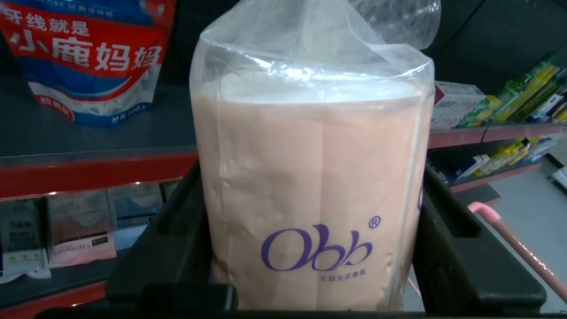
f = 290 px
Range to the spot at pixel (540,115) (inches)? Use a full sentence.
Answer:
Looking through the camera, the spot at pixel (540,115) is about 41.9 in away.
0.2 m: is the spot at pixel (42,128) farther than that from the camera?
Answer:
yes
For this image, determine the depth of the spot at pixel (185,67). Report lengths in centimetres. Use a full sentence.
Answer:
The spot at pixel (185,67) has a depth from the camera of 47.3 cm.
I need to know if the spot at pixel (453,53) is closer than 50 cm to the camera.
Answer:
no
